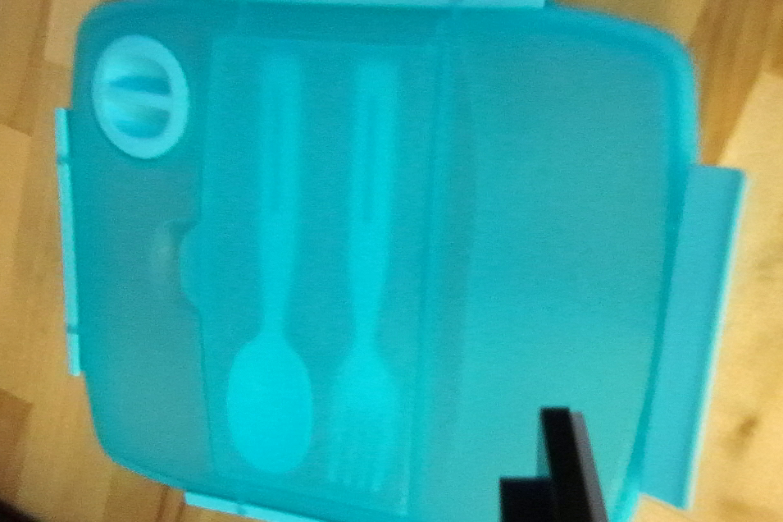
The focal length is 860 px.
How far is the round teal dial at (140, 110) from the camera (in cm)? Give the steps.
Actual size ~ 3.9 cm
Opposite edges: (140, 36), (140, 157)
Size in pixels = 157 - 36 = 121 px
Depth = focal length * actual size / size in pixels = 860 * 3.9 / 121 = 27.7 cm
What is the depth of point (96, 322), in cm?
32.8
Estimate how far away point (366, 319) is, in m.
0.288
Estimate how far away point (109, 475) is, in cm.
45.3
